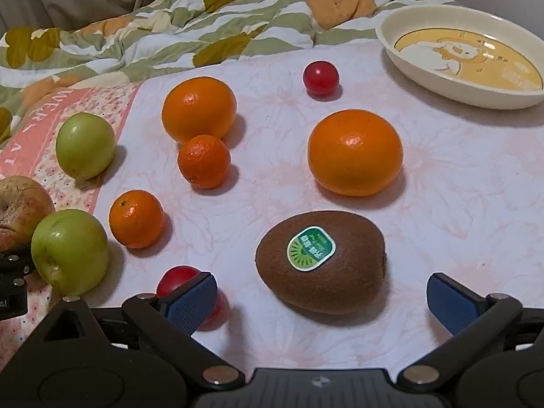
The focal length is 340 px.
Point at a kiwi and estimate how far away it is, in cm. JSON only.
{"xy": [320, 261], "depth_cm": 14.4}
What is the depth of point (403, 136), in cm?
24.9
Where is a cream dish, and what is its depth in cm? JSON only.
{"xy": [471, 56], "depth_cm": 32.1}
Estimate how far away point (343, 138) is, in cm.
19.4
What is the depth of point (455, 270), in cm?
17.8
